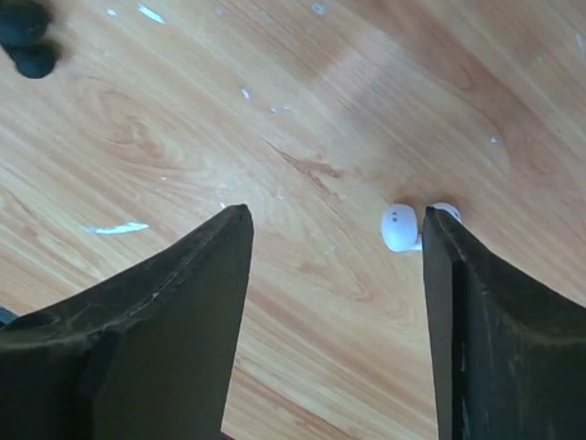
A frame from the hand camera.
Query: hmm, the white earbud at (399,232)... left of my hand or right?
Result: Right
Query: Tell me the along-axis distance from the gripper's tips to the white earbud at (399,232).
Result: 1.0 in
